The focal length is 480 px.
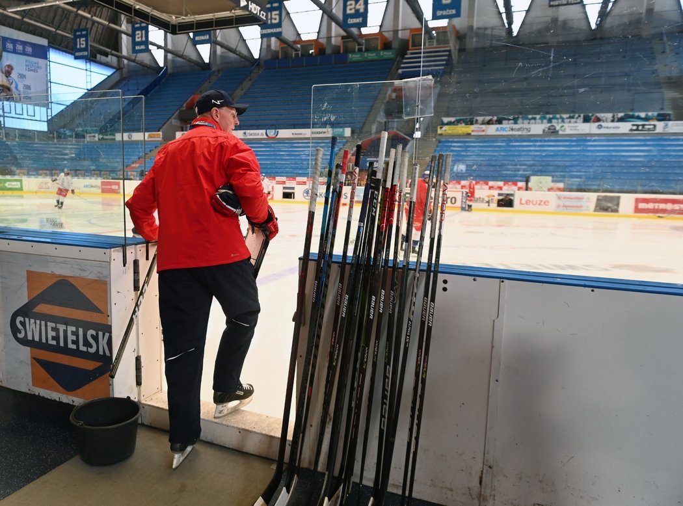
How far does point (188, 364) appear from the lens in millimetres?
1600

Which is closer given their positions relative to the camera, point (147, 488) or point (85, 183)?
point (147, 488)

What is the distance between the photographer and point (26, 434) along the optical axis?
72.4 inches

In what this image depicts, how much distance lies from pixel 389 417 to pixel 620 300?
75cm

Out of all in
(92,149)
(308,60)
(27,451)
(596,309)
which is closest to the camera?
(596,309)

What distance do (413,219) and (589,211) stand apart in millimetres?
503

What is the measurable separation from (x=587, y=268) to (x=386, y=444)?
1410 millimetres

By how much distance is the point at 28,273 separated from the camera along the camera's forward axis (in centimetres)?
209

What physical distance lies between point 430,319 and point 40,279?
5.51 feet

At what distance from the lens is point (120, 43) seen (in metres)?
21.2

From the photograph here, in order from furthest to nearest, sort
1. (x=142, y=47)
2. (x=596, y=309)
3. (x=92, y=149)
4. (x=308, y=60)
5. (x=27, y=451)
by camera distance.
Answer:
(x=308, y=60) → (x=142, y=47) → (x=92, y=149) → (x=27, y=451) → (x=596, y=309)

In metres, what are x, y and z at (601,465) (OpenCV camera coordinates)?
(0.75, 0.61, 1.39)

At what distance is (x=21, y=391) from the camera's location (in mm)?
2180

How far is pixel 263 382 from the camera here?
2.33 metres

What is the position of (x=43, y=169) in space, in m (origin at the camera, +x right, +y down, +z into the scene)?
(-1.42, -0.40, 2.28)

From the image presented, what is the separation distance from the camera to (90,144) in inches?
82.4

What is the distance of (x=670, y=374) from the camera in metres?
1.31

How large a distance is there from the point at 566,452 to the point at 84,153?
219cm

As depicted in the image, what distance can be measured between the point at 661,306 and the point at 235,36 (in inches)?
873

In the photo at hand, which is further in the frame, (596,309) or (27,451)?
(27,451)

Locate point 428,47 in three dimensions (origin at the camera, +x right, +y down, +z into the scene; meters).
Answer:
(0.31, -0.74, 1.73)

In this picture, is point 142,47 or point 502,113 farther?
point 142,47

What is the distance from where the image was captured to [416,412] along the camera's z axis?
1541 millimetres
